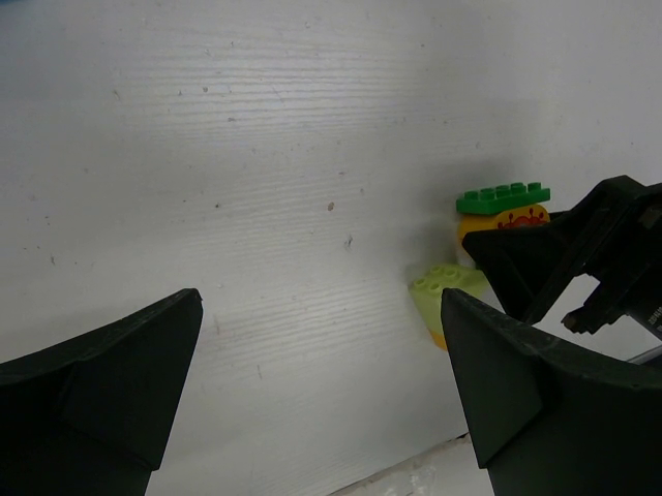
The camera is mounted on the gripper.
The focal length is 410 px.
In this picture, how far from the camera is pixel (559, 76)? Roughly is fine. Reply in plain English. Answer: It's roughly 330 millimeters from the lens.
camera to pixel (635, 219) distance pls
Roughly is fine. Reply in plain English. Answer: Somewhere near 193 millimeters.
Can you tell me which is farther away, pixel (373, 479) or pixel (582, 148)? Reply in plain English. Answer: I'd go with pixel (582, 148).
Tell me the distance from the viewpoint to pixel (625, 372). Roughly is fine. Reply in plain English. Answer: Roughly 70 millimeters from the viewpoint.
Compute the depth of pixel (322, 328) in camera coordinates. Roughly is fine. Reply in plain English. Answer: 267 millimeters from the camera.
Along the viewing direction, how far away is pixel (384, 97)? Roughly is fine. Reply in plain English. Answer: 263 millimeters from the camera.
Kindly provide the distance between pixel (582, 148) and pixel (635, 219). Roughly is fine. Reply in plain English. Answer: Just about 194 millimeters.
